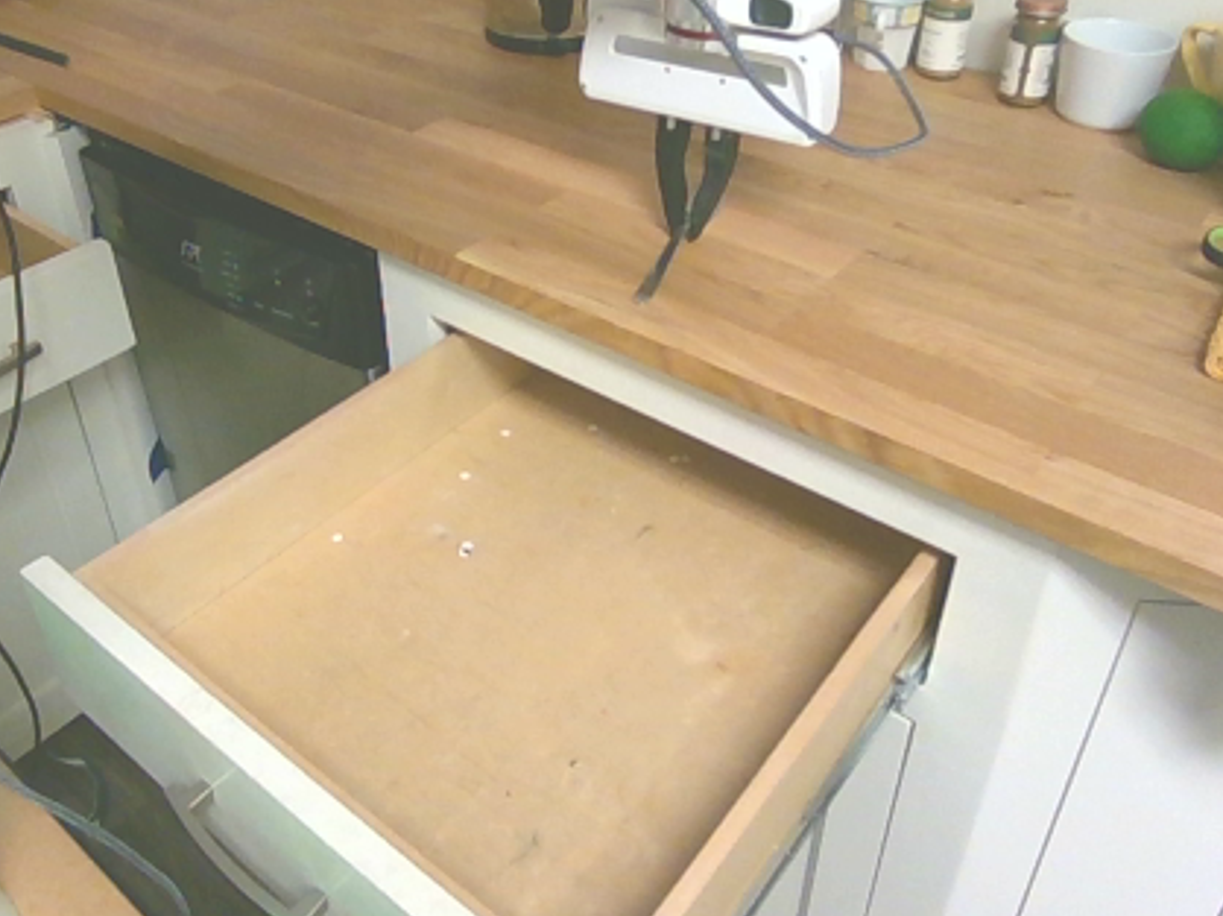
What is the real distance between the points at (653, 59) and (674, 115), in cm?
4.4
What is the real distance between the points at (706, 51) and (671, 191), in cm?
11.5
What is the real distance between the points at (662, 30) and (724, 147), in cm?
9.6
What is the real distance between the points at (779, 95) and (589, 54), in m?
0.16
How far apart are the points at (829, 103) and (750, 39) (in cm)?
7.1
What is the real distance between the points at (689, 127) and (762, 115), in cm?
7.3
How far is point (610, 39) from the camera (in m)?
0.86
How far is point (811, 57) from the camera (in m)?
0.76
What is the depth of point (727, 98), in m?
0.82
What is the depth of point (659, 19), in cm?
82.6
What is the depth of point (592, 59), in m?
0.87
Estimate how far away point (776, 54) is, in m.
0.78
